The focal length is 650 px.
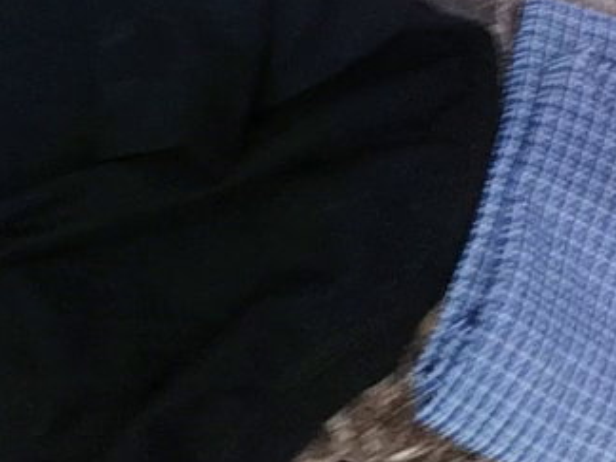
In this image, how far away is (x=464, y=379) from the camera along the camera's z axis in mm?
234

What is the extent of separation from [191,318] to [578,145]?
6.87 inches

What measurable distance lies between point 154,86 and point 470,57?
137mm

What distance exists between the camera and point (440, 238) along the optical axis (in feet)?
0.855

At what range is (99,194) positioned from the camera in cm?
26.1

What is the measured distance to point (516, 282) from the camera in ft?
0.800

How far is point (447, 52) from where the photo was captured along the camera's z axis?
27.0cm

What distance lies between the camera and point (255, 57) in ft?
0.889

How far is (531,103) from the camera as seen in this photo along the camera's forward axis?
268 millimetres

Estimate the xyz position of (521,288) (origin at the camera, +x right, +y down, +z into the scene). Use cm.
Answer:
(8.3, 2.3, 24.3)

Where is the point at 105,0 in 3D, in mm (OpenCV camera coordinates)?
(-90, -104, 271)

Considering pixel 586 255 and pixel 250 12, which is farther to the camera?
pixel 250 12

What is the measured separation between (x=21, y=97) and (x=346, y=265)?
0.539 feet

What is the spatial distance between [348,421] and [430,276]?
67 mm

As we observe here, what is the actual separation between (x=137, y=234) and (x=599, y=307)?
7.52 inches

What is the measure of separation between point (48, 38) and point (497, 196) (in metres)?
0.214

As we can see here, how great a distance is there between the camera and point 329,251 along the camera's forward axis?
0.259 metres

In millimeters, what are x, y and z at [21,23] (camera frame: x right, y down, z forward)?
(-136, -99, 280)

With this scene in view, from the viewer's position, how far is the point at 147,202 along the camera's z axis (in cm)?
25.9
